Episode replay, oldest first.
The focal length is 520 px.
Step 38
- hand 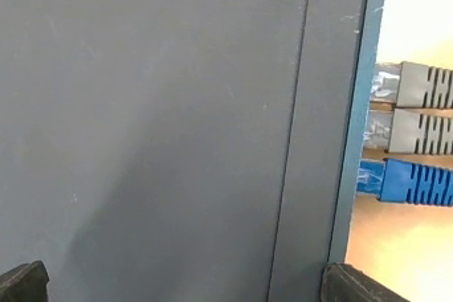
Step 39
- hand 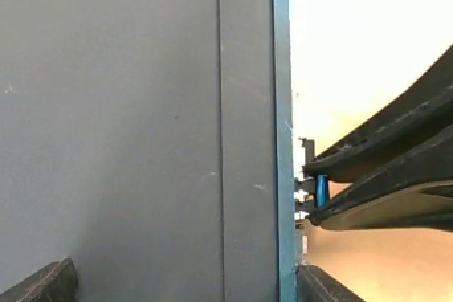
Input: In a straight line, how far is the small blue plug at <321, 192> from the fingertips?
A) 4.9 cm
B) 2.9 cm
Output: A
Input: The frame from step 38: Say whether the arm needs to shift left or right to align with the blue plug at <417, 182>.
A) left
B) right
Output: B
